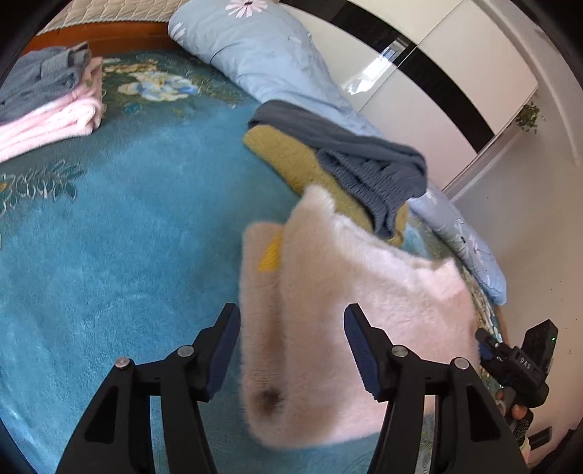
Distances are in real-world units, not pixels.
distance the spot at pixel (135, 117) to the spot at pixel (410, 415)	15.6 inches
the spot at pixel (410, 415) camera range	1.7 inches
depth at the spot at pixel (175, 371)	2.4 inches
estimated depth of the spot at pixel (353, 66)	45.2 inches
